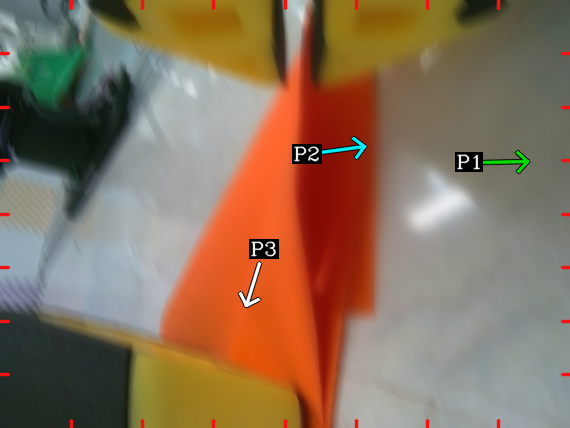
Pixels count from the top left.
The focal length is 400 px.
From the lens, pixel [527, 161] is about 6.4 cm away.
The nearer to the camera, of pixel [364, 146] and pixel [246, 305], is pixel [364, 146].
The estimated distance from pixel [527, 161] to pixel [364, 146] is 3.9 cm.
